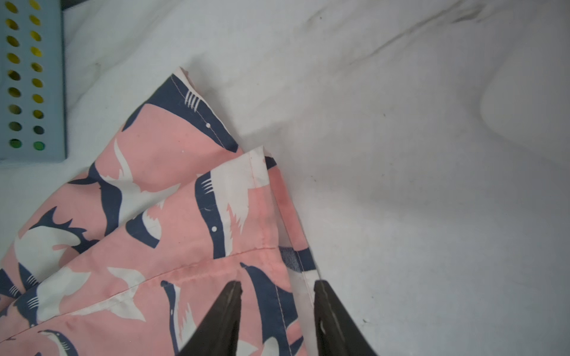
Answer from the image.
the cloth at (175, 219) left/right of gripper:
left
the cloth forward distance from tips along the approach axis:
6.5 centimetres
